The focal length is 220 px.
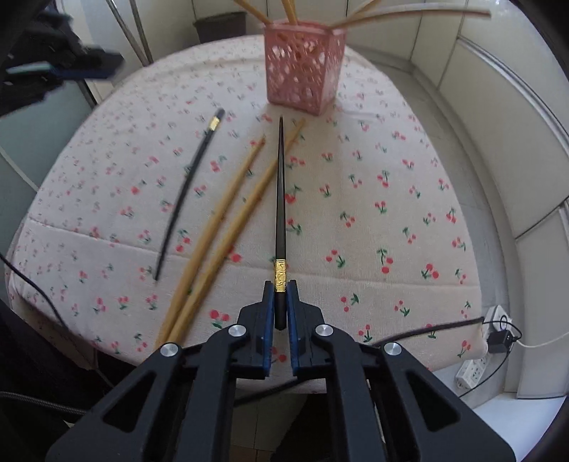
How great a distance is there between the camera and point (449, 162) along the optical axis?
0.536 m

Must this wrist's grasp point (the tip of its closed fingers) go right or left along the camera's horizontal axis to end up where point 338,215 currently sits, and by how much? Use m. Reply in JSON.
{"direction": "right", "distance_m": 0.042}

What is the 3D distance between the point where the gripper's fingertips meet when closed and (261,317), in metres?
0.043

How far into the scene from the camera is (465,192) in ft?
1.594

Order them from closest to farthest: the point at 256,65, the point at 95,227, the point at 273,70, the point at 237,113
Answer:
the point at 95,227 → the point at 273,70 → the point at 237,113 → the point at 256,65

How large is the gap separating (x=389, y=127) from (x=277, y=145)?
136 millimetres

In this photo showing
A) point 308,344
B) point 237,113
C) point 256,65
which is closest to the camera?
point 308,344

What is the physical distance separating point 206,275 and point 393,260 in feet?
0.434

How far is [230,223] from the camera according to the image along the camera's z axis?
0.159m

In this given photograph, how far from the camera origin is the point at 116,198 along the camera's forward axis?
177 millimetres

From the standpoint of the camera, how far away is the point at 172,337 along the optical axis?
0.120 metres

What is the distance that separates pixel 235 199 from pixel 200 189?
0.115 feet

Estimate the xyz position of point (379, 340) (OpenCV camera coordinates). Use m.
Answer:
(0.065, 0.069, 0.121)

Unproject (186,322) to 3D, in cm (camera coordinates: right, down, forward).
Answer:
(-6.2, 5.8, 12.7)

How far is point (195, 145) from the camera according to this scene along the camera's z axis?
0.658ft

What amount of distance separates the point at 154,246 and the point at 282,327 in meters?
0.116

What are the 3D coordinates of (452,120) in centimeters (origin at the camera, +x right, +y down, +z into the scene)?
(71.2, -47.6, 60.2)

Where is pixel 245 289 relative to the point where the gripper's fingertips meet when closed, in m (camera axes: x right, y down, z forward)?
(-0.024, -0.001, 0.010)

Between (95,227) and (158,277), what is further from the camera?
(95,227)

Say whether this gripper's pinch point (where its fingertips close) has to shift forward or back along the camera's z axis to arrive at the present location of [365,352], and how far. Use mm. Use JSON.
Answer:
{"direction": "back", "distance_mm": 61}

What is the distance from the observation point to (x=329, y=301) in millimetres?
134

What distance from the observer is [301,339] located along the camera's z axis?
7.3 centimetres

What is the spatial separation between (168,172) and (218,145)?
56mm

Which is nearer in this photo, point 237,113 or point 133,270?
point 133,270

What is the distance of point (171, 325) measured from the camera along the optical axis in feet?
0.407

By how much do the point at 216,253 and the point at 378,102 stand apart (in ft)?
0.900

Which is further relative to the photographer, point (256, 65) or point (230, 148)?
point (256, 65)
